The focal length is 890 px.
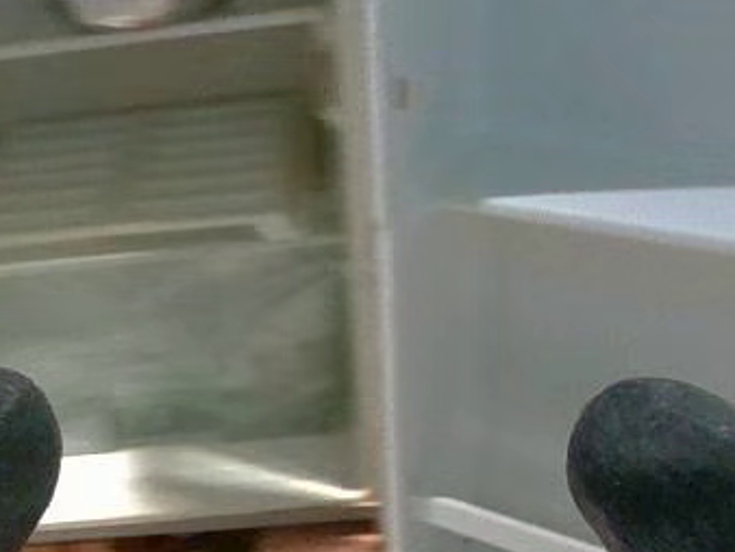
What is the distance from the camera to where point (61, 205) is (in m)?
0.769

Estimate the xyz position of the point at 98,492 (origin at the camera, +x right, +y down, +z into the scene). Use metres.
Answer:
(-0.253, 0.204, 0.798)

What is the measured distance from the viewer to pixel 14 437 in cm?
8.6

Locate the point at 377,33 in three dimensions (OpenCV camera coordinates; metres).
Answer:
(0.003, -0.107, 0.411)

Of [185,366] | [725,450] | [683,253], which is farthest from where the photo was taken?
[185,366]

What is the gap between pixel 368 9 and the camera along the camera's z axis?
40.3cm

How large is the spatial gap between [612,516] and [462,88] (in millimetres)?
337

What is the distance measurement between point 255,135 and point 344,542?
0.389m

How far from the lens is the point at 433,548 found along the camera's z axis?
23.13 inches

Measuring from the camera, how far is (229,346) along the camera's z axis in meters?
0.795

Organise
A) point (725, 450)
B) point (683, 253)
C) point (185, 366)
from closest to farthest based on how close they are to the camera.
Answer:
point (725, 450) < point (683, 253) < point (185, 366)

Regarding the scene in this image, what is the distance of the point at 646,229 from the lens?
1.366 ft

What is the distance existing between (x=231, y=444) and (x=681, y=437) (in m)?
0.784

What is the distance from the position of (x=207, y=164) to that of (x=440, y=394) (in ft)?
1.272

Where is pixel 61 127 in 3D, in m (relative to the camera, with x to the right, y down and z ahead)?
(-0.309, -0.150, 0.883)

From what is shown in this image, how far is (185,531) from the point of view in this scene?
78.2 centimetres

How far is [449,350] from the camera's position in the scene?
19.70 inches

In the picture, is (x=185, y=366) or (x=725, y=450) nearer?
(x=725, y=450)

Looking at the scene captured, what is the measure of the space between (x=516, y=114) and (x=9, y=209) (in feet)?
1.695

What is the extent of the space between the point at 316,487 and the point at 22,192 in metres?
0.382

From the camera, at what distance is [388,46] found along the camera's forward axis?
413 mm
